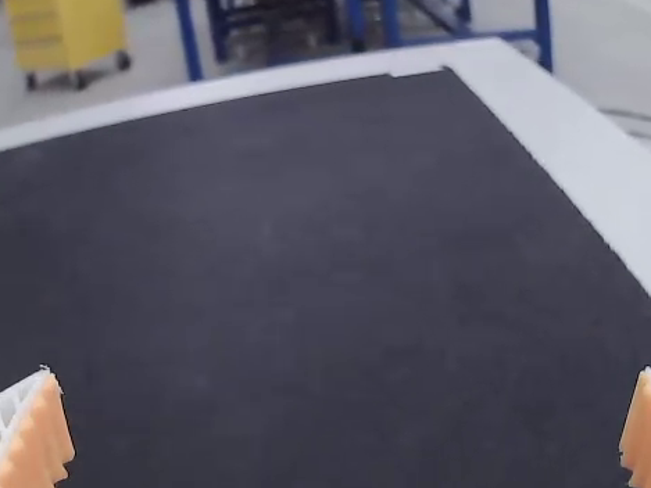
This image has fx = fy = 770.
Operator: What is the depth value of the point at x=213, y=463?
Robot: About 15.0in from the camera.
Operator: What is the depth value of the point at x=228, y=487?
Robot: About 14.3in from the camera.
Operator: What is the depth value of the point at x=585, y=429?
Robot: About 14.2in from the camera.
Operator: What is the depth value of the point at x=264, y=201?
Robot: About 26.3in from the camera.
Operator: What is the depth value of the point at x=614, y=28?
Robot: About 167.9in from the camera.
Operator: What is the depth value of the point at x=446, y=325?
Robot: About 18.2in from the camera.
